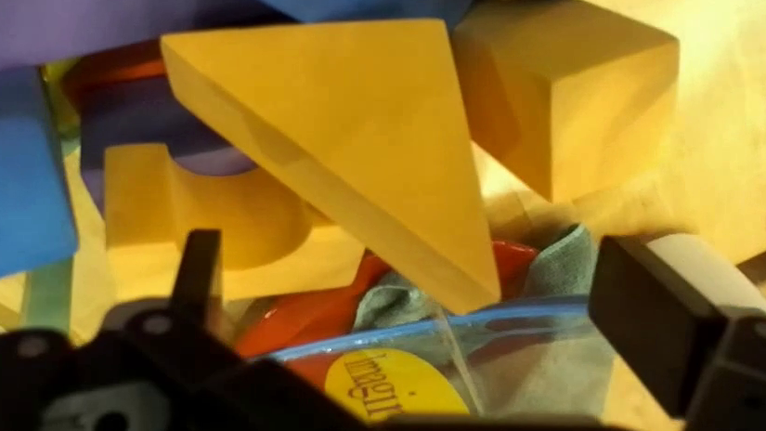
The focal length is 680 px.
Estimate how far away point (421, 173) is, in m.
0.159
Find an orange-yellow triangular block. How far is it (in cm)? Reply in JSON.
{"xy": [331, 96], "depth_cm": 16.4}
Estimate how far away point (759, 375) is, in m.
0.097
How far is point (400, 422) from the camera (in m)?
0.098
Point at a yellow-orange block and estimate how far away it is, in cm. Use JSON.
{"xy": [566, 68], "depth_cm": 16.4}
